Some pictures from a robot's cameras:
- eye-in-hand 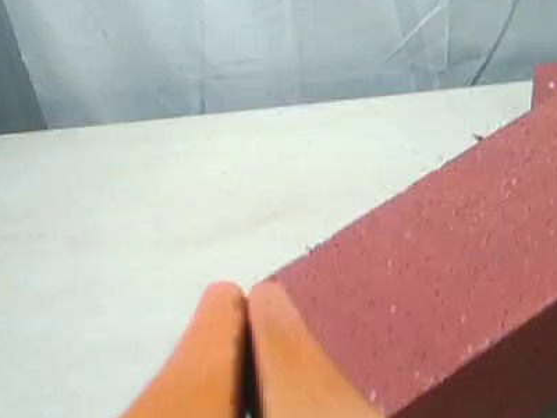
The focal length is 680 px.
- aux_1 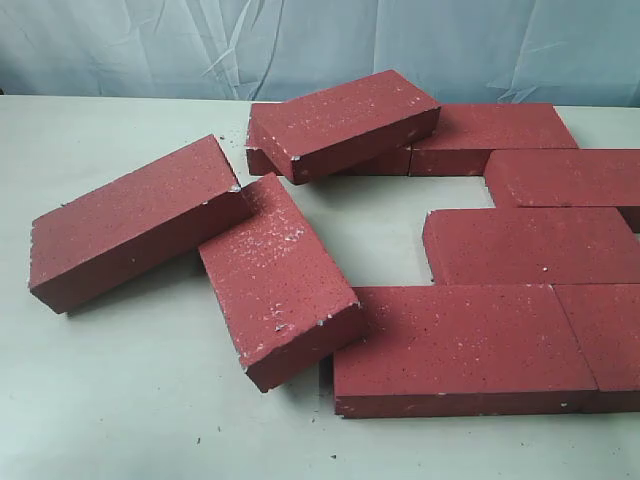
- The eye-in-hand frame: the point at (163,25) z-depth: 69 centimeters
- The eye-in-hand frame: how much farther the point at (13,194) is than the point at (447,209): 25 centimeters
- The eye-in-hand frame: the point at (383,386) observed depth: 28 centimeters
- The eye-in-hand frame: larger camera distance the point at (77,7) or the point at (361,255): the point at (77,7)
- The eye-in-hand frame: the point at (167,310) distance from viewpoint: 44 centimeters
